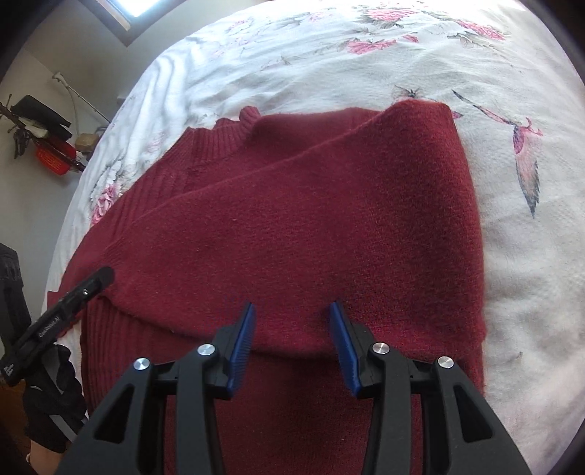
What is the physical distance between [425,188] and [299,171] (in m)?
0.094

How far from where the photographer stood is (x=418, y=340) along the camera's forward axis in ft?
0.307

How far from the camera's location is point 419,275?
0.103 meters

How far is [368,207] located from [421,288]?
0.058 metres

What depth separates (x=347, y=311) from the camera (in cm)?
12.0

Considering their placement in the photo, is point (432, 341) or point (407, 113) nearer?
point (432, 341)

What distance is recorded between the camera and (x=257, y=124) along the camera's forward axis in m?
0.197

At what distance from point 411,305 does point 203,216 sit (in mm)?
170

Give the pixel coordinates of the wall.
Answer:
[27,195]

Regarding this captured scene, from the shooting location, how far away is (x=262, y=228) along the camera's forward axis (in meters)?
0.159

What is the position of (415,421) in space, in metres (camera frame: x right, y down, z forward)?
(0.069, 0.097, 0.083)

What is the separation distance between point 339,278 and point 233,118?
242mm

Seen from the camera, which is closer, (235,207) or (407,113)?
(407,113)

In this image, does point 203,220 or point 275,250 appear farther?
point 203,220

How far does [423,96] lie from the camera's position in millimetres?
157

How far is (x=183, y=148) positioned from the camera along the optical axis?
0.836 ft

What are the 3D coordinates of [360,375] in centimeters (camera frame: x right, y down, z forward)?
(2.4, 4.4, 6.7)

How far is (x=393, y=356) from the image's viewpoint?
2.74 inches
